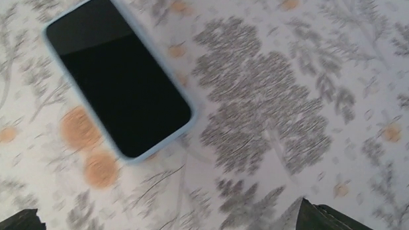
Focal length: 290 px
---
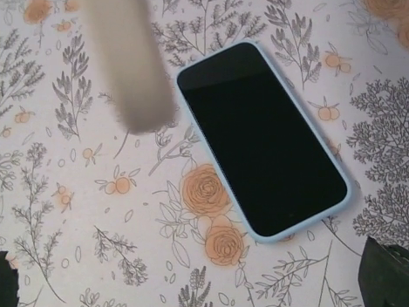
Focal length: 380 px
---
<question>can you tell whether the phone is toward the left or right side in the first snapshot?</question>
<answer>left</answer>
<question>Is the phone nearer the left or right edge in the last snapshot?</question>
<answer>right</answer>
